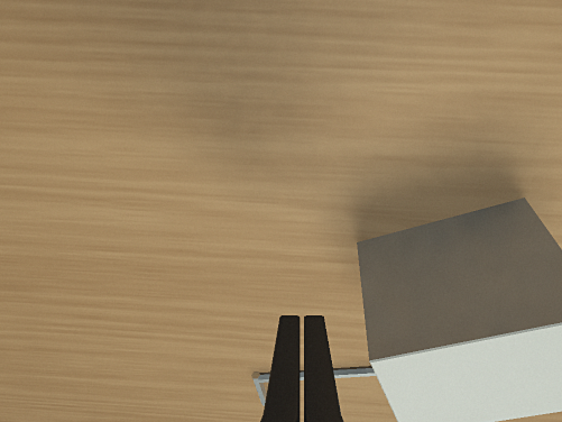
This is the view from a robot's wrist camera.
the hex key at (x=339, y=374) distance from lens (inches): 8.0
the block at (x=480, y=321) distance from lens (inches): 4.6
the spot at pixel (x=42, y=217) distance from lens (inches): 6.6
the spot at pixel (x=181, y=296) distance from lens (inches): 7.3
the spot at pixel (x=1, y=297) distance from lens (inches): 7.7
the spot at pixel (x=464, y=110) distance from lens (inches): 5.1
